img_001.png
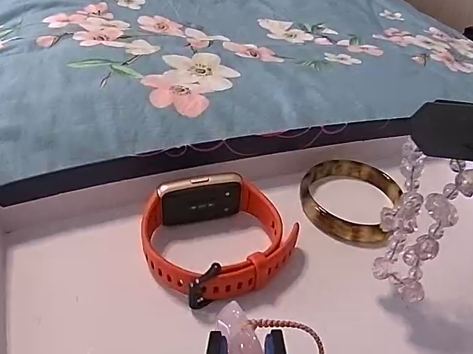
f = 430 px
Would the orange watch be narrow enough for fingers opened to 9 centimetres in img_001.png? Yes.
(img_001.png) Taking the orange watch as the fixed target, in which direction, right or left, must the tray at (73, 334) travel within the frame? right
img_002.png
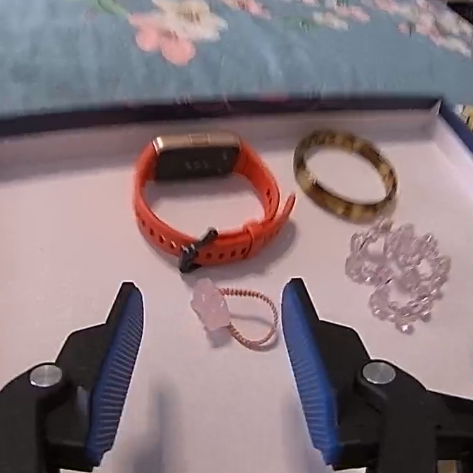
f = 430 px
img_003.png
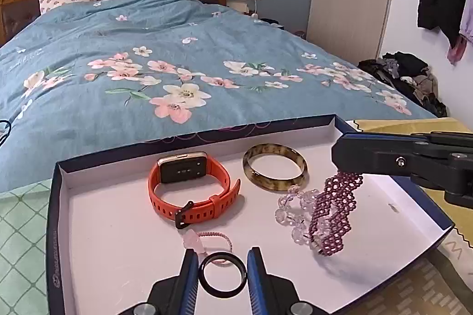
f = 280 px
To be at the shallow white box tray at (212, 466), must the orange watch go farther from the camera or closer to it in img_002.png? closer
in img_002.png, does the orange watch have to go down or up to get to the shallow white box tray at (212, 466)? down
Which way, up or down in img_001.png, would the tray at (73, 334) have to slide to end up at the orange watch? up
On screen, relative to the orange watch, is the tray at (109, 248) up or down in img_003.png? down
